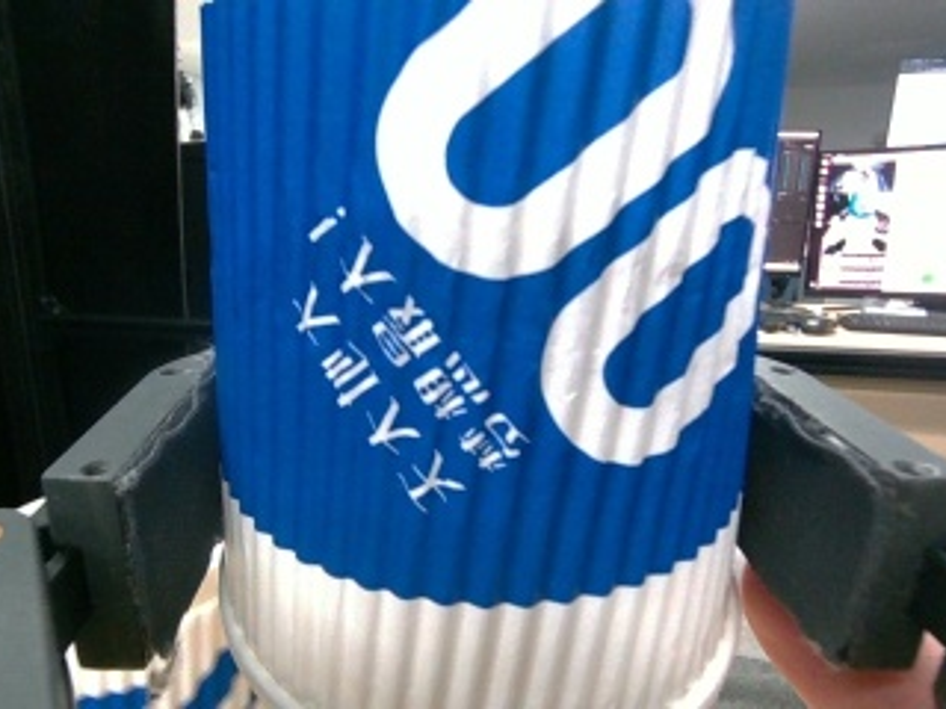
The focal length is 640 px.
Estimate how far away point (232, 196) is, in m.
0.064
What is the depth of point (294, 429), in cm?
6.4
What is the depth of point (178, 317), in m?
1.268
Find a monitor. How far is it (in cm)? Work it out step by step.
Position in the image: (926, 225)
Edge pixels: (920, 149), (928, 303)
Span in pixels = √((928 - 920)² + (303 - 149)²) = 154 px
True span ≈ 36.0 cm
Distance from the camera = focal length · true span / span in pixels = 640 · 36.0 / 154 = 149.6 cm
